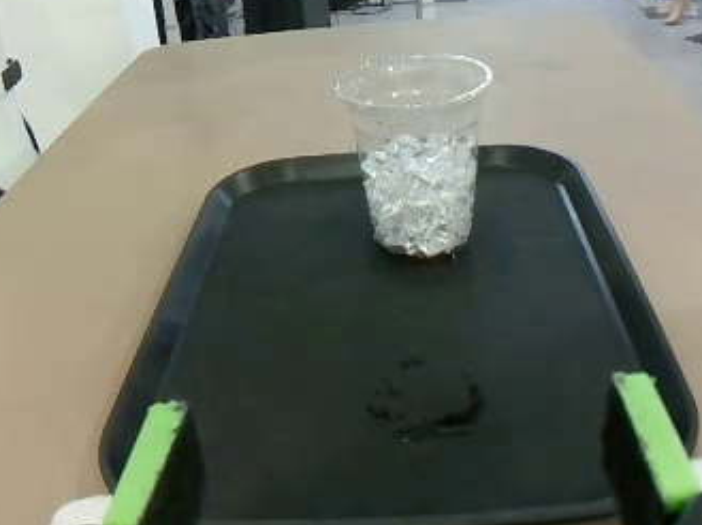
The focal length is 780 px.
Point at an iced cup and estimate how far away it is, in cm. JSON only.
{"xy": [423, 148], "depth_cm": 41.0}
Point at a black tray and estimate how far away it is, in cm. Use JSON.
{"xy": [372, 393], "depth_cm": 34.5}
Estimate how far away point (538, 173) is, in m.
0.518
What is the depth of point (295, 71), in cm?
82.7
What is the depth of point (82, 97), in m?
2.004
